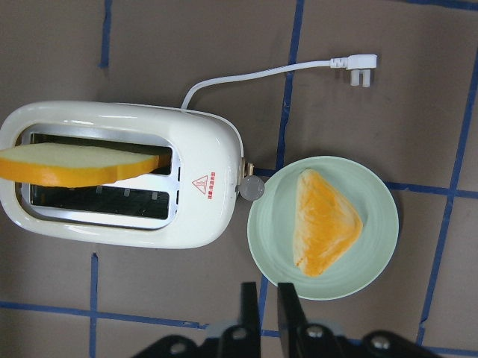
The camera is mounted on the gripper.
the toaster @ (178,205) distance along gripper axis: 6.3 inches
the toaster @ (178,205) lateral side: Left
